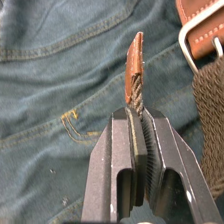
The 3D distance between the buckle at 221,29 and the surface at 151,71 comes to 2.1 inches.
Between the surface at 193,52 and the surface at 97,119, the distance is 3.6 inches.
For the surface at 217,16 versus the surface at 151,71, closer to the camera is the surface at 217,16.
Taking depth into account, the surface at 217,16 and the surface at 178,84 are 1.9 inches apart.
